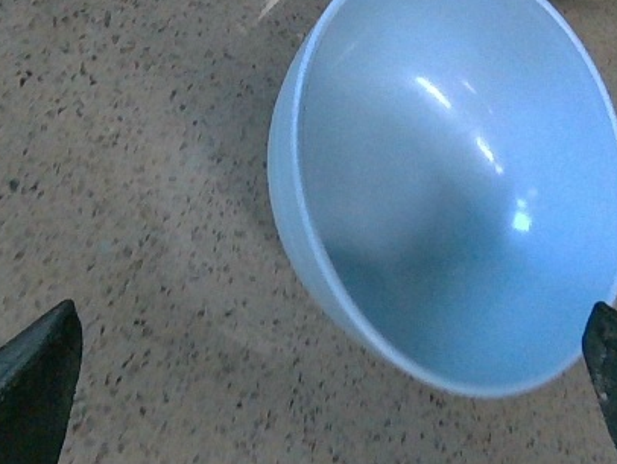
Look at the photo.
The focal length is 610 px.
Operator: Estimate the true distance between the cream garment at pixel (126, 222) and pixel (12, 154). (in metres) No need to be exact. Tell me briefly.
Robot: The camera can't see the cream garment from here.
Operator: Point to the tape.
Robot: I don't see any tape in this image.
